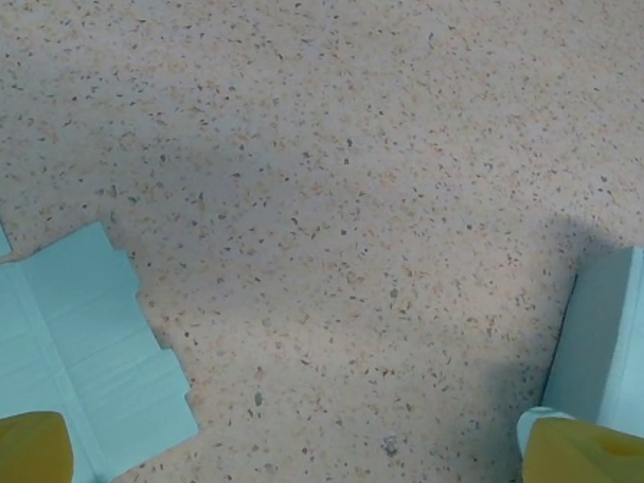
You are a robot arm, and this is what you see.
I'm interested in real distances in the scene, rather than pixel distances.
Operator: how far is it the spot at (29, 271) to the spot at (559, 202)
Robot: 0.287 m
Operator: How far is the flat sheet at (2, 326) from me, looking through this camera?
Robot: 0.215 m
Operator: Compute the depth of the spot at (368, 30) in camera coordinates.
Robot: 0.335 m
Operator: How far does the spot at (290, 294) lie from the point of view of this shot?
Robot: 0.262 m
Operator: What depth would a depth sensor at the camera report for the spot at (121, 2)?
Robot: 0.286 m
